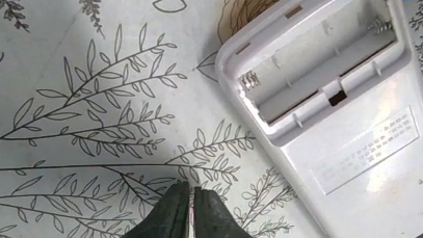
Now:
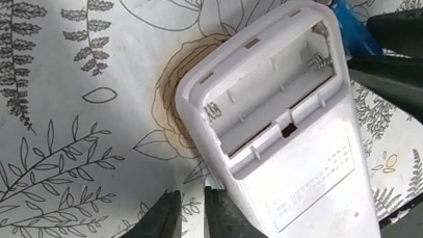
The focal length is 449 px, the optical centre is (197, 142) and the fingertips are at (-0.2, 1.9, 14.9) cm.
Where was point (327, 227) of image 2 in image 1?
[384, 192]
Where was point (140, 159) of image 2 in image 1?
[202, 81]
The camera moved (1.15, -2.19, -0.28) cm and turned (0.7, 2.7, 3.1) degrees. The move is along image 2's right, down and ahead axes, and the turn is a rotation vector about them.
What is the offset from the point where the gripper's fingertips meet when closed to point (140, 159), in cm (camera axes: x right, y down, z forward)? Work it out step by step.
Match in image 1: (202, 81)
Lens distortion: small
Without the rotation = (202, 81) rotated by (-0.7, -2.7, -3.1) degrees = (178, 87)
Shift in y = 87 - 159 = -72 px
Pixels from centre = 87 - 142 = -55 px
Depth = (focal length * move down - pixels from centre * move ahead) / shift = (449 * (-2.19) - (-55) * (-0.28)) / (-72) = (-983.31 - 15.4) / (-72) = -998.71 / (-72) = 13.9 cm
Right of the camera = (x - centre x) * depth / focal length = (140 - 197) * 13.9 / 449 = -1.8 cm
Down from the camera = (y - centre y) * depth / focal length = (159 - 142) * 13.9 / 449 = 0.5 cm
From the fingertips = (right, down, depth) - fingertips = (-1.8, 0.5, 13.9) - (-0.2, 1.9, 14.9) = (-1.6, -1.4, -1.0) cm
Between the fingers? maybe
